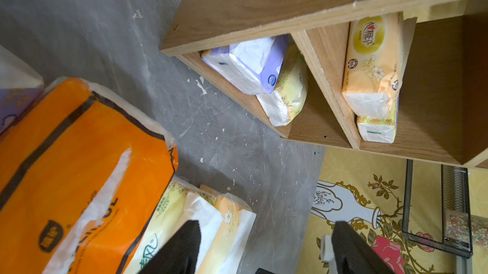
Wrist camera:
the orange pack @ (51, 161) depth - 10.3 cm
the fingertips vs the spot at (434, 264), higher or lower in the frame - higher
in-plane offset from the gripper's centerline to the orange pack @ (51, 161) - left: 11.3 cm / up: 2.4 cm
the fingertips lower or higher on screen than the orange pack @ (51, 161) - lower
